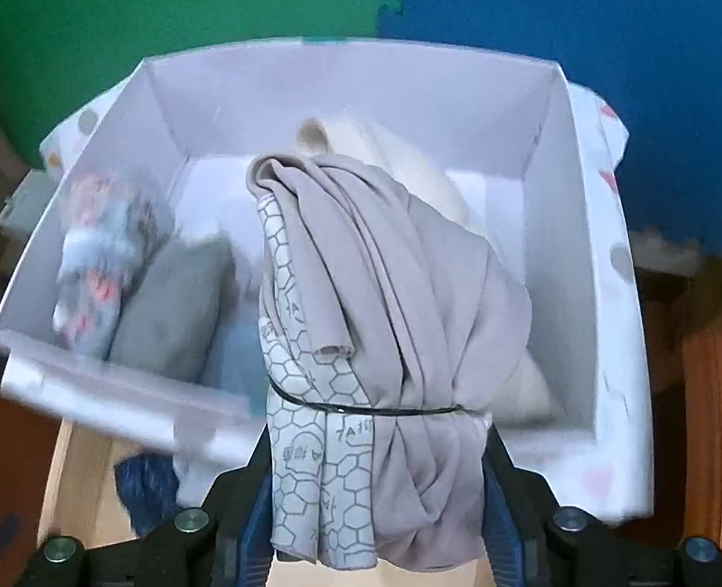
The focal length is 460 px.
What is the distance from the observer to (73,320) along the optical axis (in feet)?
0.71

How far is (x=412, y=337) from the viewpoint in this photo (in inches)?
3.79

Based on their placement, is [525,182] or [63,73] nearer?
[525,182]

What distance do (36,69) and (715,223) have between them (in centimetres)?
105.0

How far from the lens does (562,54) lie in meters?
0.43

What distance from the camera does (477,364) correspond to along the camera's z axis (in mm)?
100

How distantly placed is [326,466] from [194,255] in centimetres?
20.1

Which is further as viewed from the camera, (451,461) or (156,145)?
(156,145)

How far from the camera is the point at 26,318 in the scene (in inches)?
8.89

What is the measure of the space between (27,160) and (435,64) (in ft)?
2.67

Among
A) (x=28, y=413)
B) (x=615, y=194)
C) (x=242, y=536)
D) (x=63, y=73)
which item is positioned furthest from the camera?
(x=28, y=413)

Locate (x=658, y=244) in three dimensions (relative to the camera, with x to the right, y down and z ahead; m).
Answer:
(0.471, -0.083, 0.621)

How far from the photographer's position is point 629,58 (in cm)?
39.6

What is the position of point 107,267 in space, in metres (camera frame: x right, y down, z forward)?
(-0.139, -0.016, 0.225)

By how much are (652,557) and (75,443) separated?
0.48 metres

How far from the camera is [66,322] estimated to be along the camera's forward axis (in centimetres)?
21.7

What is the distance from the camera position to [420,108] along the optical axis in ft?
1.11
